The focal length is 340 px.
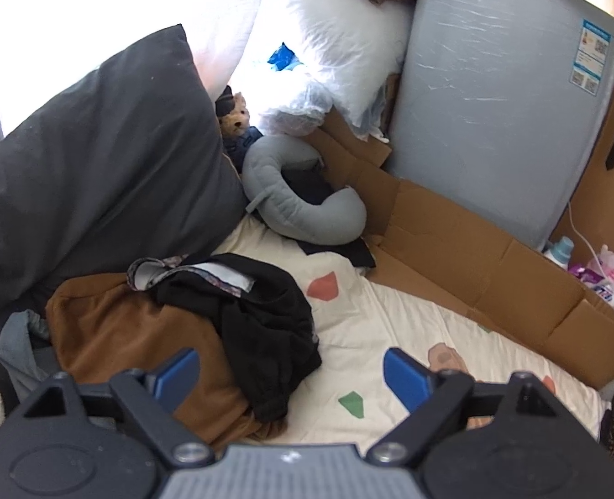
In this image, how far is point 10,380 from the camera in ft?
1.09

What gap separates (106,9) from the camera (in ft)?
1.34

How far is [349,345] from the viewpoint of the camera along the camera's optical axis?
24.95 inches

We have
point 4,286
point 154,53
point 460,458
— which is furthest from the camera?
point 154,53

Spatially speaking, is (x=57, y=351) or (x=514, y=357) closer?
(x=57, y=351)

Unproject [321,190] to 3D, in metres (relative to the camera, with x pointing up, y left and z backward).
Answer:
(0.139, -0.033, -0.786)

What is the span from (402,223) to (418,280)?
147mm

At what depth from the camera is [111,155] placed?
461 mm

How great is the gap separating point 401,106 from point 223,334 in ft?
2.02

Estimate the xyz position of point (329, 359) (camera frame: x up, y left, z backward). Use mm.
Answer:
(-203, -43, -607)

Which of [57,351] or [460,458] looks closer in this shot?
[460,458]

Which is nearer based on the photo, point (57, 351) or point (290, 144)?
point (57, 351)

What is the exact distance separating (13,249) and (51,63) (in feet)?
1.07

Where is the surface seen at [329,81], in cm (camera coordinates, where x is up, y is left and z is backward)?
(36.7, -5.3, -67.5)

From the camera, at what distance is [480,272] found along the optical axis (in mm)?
728

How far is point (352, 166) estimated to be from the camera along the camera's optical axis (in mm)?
805

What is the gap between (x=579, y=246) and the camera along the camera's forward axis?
2.276 ft

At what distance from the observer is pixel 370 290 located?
2.413 feet

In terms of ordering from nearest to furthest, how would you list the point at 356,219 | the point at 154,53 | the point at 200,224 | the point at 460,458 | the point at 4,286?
1. the point at 460,458
2. the point at 4,286
3. the point at 154,53
4. the point at 200,224
5. the point at 356,219

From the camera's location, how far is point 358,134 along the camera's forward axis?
71.4cm

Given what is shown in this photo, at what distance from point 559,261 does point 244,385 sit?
745mm

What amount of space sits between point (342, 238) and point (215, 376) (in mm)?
426

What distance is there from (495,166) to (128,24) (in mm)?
781
